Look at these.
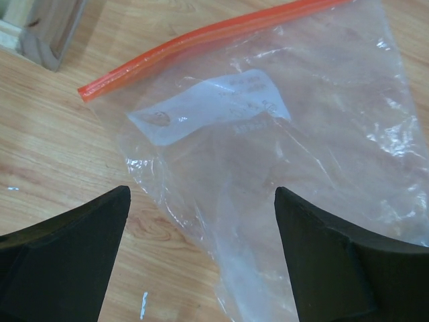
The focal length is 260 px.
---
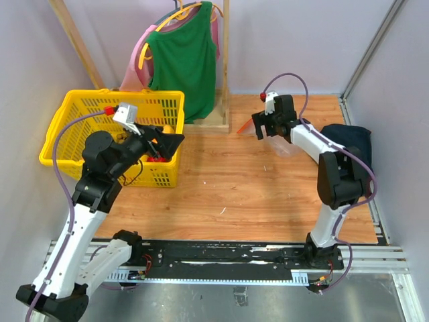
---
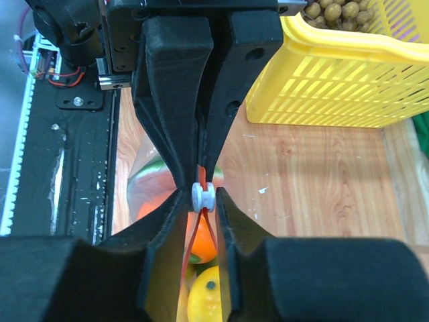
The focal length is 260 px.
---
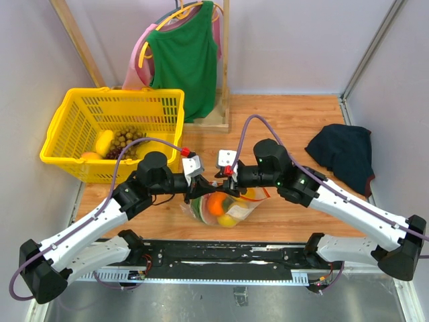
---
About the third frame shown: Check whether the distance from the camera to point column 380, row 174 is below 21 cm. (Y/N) N
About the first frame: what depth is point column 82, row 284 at about 9.5 cm
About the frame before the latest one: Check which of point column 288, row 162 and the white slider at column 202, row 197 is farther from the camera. point column 288, row 162
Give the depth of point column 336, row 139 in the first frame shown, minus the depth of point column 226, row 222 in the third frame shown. 15.1 cm
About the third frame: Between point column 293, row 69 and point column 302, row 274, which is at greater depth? point column 293, row 69
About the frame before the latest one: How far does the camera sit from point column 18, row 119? about 38.7 cm
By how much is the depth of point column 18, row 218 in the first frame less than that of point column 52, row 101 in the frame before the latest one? 17.2 cm
